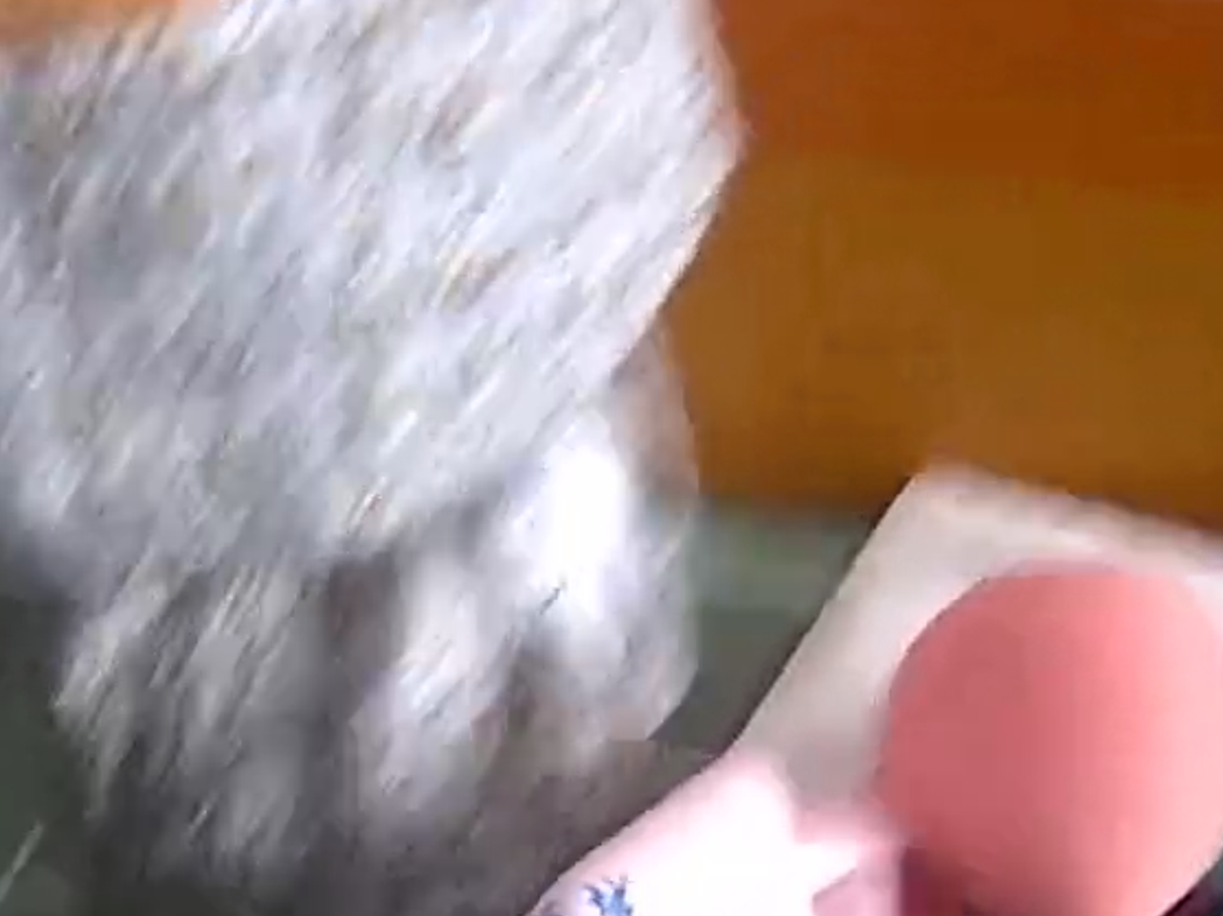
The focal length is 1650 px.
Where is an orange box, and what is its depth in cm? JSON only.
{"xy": [1129, 80], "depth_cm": 23.7}
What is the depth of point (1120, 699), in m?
0.205
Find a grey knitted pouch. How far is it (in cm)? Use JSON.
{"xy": [251, 319], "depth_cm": 15.8}
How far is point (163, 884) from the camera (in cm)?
23.7
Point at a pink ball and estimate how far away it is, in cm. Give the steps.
Pixel: (1079, 725)
Edge pixels: (942, 876), (1214, 604)
Size in the image = sqrt((1214 - 942)^2 + (876 - 604)^2) = 385 px
Actual size: about 5.1 cm
Depth = focal length * actual size / size in the image = 1650 * 5.1 / 385 = 21.9 cm
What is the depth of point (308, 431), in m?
0.172
